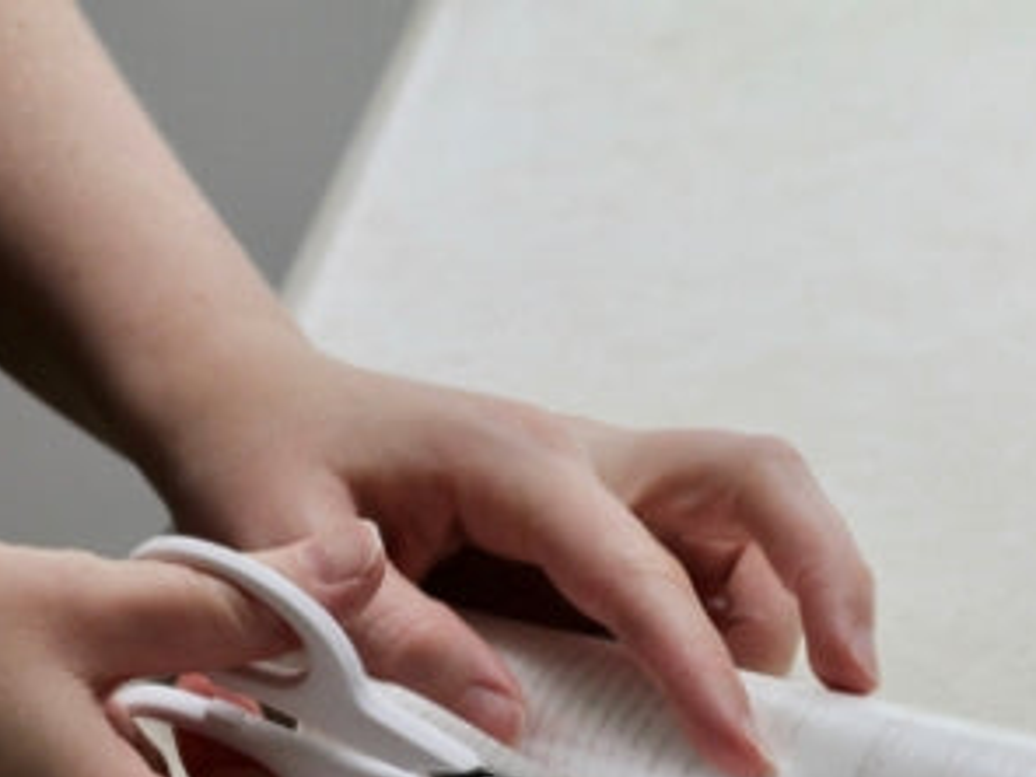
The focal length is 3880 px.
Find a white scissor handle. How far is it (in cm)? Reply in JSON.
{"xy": [320, 670], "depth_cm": 75.2}
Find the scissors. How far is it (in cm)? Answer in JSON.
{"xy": [439, 768], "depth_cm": 75.0}
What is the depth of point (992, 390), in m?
0.935
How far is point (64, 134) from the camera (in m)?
0.885
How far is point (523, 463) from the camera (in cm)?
81.6
